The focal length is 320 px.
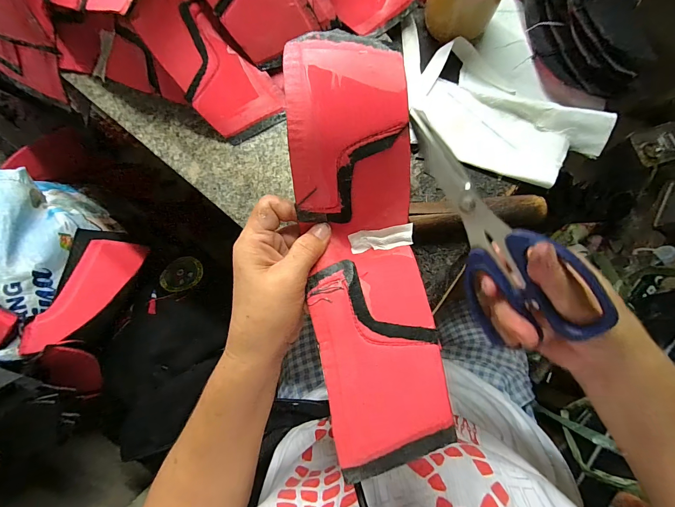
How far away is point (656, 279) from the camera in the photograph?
70.6 cm

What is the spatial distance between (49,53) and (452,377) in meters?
0.568

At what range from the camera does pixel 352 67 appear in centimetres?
20.3

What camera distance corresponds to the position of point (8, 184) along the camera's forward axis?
417 millimetres

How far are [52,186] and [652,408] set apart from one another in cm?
77.4

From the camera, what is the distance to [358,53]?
0.202 meters

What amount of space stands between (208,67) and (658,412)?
459 mm

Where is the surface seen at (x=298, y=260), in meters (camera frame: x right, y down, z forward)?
(-0.028, 0.005, 0.231)

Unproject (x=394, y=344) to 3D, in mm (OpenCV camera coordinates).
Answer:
(36, 58, 206)

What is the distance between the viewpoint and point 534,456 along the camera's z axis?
343 millimetres

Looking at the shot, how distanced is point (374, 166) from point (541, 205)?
0.193 metres

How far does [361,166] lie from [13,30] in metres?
0.380

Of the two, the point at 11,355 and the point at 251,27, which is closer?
the point at 251,27

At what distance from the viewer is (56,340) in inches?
15.24

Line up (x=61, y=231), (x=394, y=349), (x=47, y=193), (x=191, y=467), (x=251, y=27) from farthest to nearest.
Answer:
(x=47, y=193) > (x=61, y=231) > (x=251, y=27) > (x=191, y=467) > (x=394, y=349)

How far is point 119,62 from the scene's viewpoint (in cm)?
33.7

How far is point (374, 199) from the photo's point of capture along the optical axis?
238mm

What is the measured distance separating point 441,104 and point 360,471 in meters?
0.347

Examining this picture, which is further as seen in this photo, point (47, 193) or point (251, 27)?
point (47, 193)

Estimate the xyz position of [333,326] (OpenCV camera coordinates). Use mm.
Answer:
(-3, 50, 224)

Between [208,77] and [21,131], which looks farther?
[21,131]

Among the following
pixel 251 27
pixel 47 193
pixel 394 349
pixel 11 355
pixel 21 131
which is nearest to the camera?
pixel 394 349

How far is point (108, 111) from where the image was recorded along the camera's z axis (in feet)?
1.116
